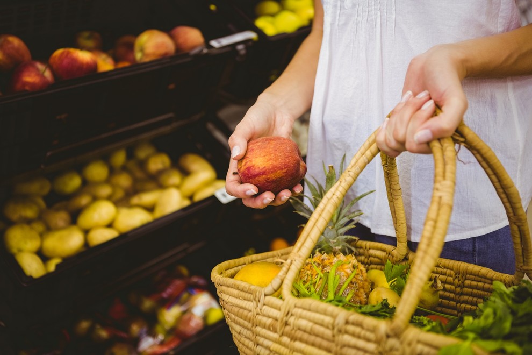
Depth to the red apple @ [272, 164], please. In metres, please.
Answer: About 0.711 m
The pineapple @ [333, 251] vs the potato @ [63, 242]: is the first one nearer the camera? (Y/N)
Answer: Y
Find the distance between the surface at [256, 172] and the camera. In metres, please.
Answer: About 0.711 m
Could you estimate how far the surface at [342, 19] is from the camera? In metres, please.
Answer: About 0.752 m
Estimate the distance that separates the potato @ [63, 242] and the red apple @ [272, 164]. In metres, please.
Answer: About 0.434 m
depth check: the surface at [105, 193] vs the surface at [466, 220], which is farther
Answer: The surface at [105, 193]
